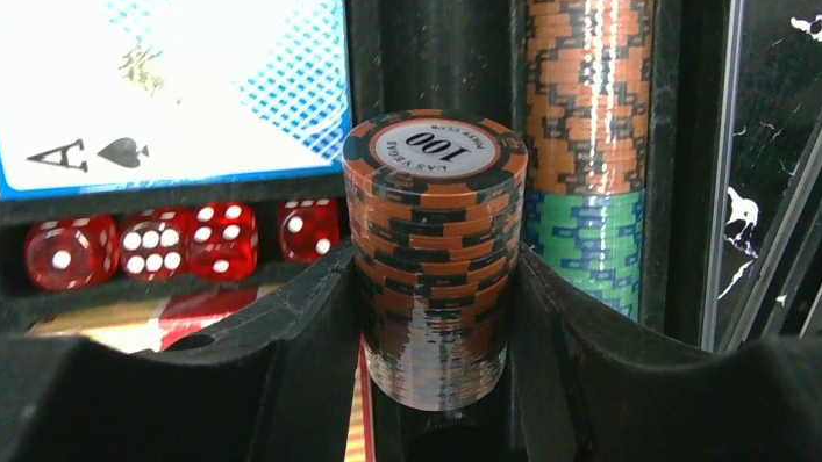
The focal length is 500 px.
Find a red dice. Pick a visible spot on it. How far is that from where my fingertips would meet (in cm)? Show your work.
Where the fingertips would meet: at (435, 248), depth ~ 14.9 cm
Red dice: at (70, 244), depth ~ 13.6 cm
Ahead = object depth - fingertip depth = 13.6 - 14.9 = -1.3 cm
Right of the fingertips ~ -9.9 cm
Down from the fingertips ~ -0.2 cm
Straight-line distance = sqrt(ahead**2 + right**2 + down**2) = sqrt((-1.3)**2 + (-9.9)**2 + (-0.2)**2) = 10.0 cm
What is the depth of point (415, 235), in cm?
9.8
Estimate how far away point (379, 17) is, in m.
0.15
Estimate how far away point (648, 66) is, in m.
0.15
